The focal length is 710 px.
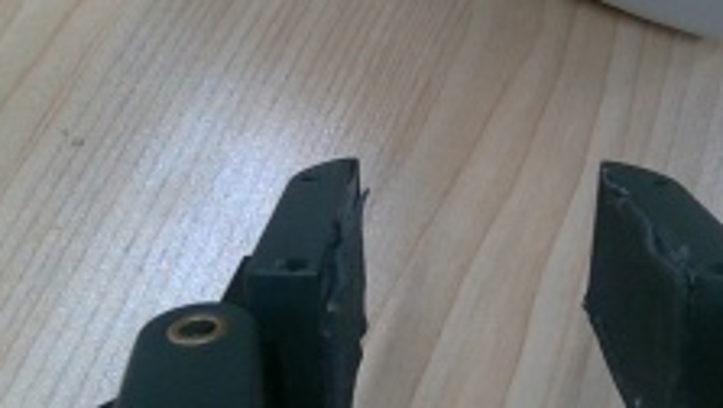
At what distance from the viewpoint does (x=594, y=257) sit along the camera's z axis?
0.381 feet

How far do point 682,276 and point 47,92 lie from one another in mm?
146

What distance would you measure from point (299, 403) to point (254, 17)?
0.117 meters

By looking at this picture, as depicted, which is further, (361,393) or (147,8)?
(147,8)

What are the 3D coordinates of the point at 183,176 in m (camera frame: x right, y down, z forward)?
(-0.040, -0.006, 0.164)

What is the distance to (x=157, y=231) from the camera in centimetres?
16.1

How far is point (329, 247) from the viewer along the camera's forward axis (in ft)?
0.293

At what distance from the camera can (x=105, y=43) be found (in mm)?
174

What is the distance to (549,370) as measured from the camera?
152 millimetres

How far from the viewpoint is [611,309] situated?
0.340 ft

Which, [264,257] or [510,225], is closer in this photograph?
[264,257]

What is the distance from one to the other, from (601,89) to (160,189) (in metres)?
0.108

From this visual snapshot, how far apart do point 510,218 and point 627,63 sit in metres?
0.052

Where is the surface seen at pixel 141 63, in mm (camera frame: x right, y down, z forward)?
(-51, -33, 172)

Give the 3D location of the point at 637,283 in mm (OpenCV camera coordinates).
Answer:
(37, 11, 91)

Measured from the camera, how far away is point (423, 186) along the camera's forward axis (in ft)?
0.538

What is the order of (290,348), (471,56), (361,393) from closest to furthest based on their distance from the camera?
(290,348) → (361,393) → (471,56)

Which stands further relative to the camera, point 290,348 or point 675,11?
point 675,11

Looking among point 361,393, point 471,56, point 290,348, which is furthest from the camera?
point 471,56

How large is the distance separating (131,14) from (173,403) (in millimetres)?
132

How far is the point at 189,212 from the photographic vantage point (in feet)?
0.531

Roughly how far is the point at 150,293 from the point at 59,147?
0.040 meters

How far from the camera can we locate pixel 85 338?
0.154m
